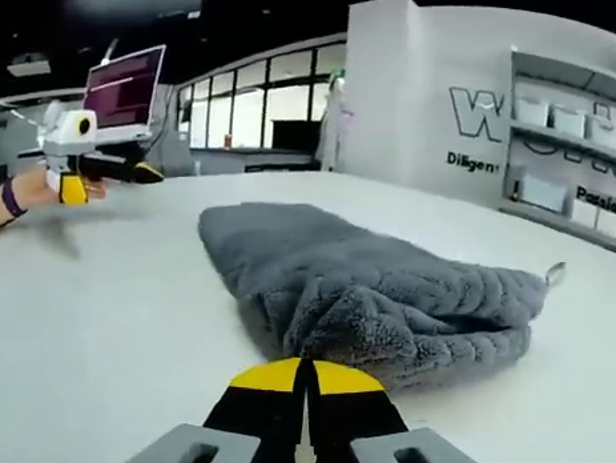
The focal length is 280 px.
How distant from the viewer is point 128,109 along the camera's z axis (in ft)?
1.907

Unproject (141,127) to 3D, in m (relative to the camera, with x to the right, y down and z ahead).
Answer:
(-0.411, -0.261, 0.577)

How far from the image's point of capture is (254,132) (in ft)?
15.363

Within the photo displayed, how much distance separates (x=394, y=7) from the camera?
80.16 inches

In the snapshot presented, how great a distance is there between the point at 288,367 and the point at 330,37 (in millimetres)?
4203

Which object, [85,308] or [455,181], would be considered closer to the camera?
[85,308]

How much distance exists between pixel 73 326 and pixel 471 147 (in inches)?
107.62

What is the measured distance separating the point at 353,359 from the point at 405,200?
657mm

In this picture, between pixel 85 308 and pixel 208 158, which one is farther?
pixel 208 158

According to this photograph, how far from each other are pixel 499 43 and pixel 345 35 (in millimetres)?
2111

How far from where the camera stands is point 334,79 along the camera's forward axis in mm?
2537

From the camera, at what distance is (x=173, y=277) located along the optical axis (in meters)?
0.219

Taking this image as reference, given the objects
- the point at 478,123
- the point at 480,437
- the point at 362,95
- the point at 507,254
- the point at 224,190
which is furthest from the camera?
the point at 362,95

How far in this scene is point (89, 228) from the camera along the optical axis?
0.985 feet

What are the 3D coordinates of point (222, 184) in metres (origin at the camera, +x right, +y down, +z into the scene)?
(-0.213, -0.119, 0.679)

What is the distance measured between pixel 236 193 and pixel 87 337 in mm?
480

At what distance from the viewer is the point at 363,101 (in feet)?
8.356

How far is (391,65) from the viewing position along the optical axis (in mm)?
2273

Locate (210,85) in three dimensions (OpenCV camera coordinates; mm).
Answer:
(-2079, -3160, 5248)

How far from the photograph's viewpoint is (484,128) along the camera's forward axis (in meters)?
2.032

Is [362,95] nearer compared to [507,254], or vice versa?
[507,254]

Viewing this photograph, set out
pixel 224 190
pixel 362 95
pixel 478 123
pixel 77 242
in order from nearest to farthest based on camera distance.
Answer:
pixel 77 242, pixel 224 190, pixel 478 123, pixel 362 95

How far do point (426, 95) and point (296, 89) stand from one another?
226.2cm
